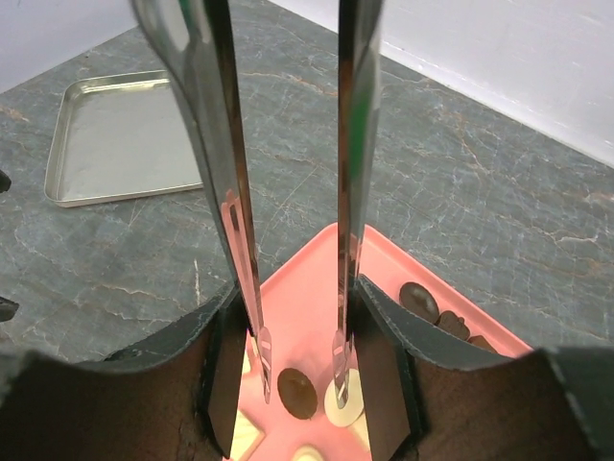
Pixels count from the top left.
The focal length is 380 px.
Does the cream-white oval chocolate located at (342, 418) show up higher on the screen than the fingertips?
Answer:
no
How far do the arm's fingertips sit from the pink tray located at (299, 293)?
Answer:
16.8 cm
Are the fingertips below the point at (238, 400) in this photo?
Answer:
no
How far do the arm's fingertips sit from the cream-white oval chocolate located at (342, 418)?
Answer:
15.3 cm
